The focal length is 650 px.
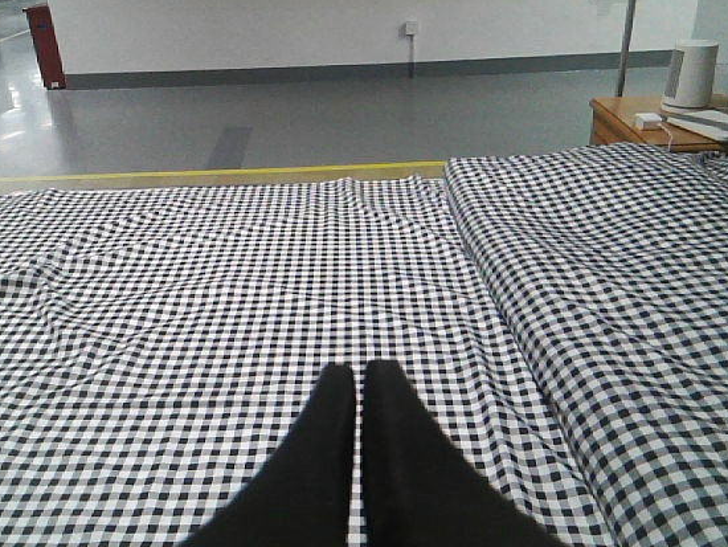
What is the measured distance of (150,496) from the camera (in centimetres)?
69.8

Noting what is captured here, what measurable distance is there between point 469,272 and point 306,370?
35.5cm

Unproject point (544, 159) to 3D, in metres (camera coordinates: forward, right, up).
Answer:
(1.358, 0.375, 0.237)

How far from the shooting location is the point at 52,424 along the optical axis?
0.803 meters

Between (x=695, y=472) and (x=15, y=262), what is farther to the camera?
(x=15, y=262)

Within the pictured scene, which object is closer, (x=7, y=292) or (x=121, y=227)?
(x=7, y=292)

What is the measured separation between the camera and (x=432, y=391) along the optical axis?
33.15 inches

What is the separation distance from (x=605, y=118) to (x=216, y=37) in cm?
340.9

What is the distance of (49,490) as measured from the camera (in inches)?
28.02

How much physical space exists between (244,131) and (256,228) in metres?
2.596

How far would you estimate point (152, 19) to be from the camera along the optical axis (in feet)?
14.843

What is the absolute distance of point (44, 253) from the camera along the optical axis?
1204 millimetres

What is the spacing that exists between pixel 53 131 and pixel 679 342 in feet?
12.715

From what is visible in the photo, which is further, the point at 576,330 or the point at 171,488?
the point at 576,330

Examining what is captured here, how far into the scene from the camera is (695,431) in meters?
0.659

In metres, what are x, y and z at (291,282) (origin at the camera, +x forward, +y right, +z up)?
(1.081, -0.119, -0.015)

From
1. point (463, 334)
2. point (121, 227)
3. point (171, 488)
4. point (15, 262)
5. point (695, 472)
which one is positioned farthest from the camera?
point (121, 227)

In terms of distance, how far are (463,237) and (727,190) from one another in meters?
0.462

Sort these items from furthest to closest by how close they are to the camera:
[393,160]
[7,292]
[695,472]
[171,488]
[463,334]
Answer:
[393,160]
[7,292]
[463,334]
[171,488]
[695,472]

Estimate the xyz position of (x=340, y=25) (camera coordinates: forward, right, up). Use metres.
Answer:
(4.630, -0.166, 1.775)

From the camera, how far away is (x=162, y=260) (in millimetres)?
1173

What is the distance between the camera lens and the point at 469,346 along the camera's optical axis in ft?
3.053

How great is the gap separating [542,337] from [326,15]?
13.855 ft
